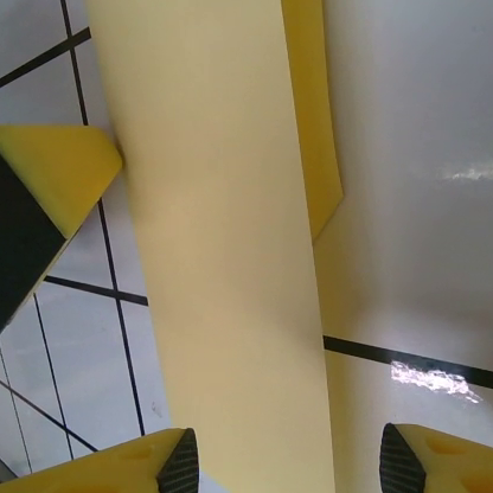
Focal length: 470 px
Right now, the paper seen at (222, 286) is 6.6 cm from the gripper tips.
